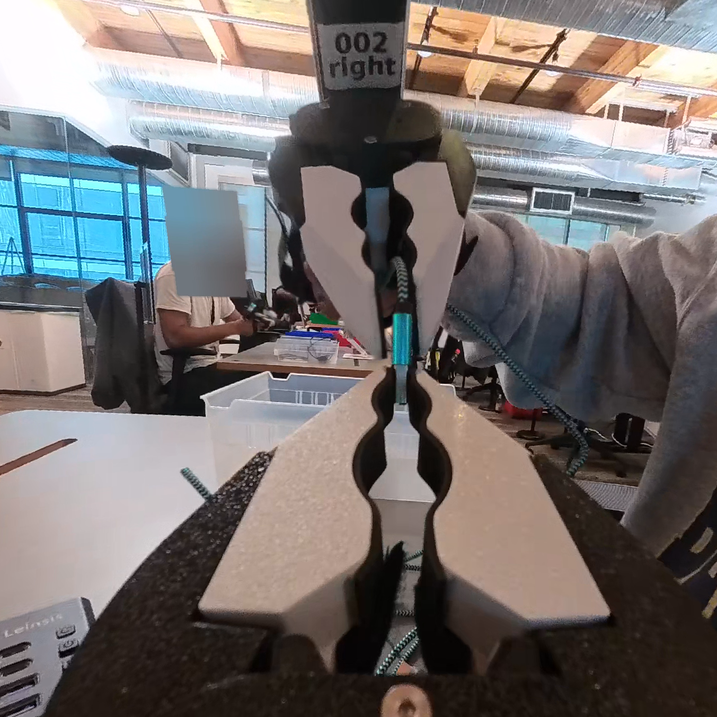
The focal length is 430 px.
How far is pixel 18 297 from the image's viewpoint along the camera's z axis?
4.970 metres

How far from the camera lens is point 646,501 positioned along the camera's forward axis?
0.321m

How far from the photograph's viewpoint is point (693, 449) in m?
0.295

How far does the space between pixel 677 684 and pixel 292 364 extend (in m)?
1.836

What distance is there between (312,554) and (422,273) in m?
0.110

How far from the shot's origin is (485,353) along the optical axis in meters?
0.380

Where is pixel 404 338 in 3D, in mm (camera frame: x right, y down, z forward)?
(16, -5, 140)

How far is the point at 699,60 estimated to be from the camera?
370.6 centimetres

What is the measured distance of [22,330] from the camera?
403.0cm

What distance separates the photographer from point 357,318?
15.2 centimetres

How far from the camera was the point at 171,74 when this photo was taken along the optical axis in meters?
4.531

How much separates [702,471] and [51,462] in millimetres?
669

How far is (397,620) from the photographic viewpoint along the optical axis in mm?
258

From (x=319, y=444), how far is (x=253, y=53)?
5962mm

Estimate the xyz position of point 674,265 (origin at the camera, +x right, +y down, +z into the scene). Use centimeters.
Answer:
(26.0, -7.3, 33.5)

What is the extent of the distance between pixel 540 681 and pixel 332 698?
25mm

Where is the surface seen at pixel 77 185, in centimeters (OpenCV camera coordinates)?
(-312.8, -188.2, 558.0)
